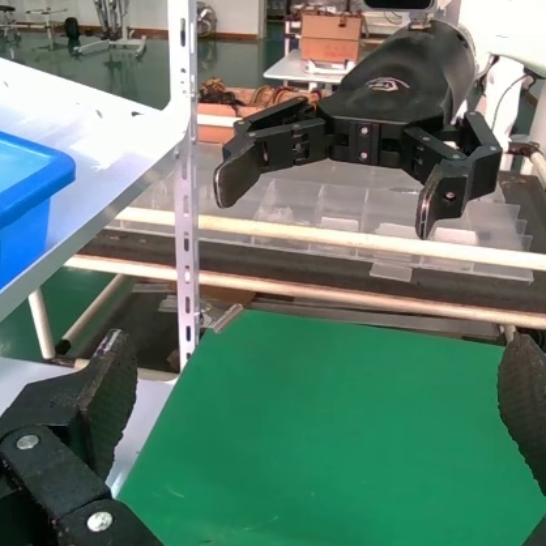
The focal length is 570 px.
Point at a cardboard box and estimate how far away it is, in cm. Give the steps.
Position in the image: (328, 32)
Opposite edges: (300, 36), (359, 39)
Size in pixels = √((359 - 300)² + (39 - 36)²) = 59 px
True size ≈ 30.6 cm
Depth = focal length · true size / size in pixels = 570 · 30.6 / 59 = 295.6 cm
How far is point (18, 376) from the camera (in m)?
0.871
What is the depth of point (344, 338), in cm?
80.5
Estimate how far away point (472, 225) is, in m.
1.094
